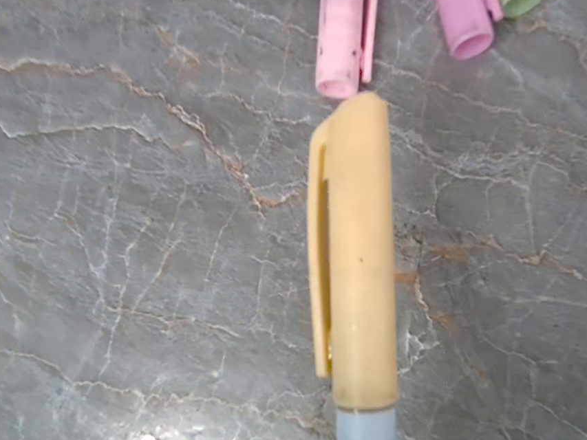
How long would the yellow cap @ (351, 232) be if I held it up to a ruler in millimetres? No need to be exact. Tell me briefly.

Roughly 56 mm at its longest.

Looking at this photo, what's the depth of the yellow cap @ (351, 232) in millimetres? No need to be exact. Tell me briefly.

89 mm, roughly.

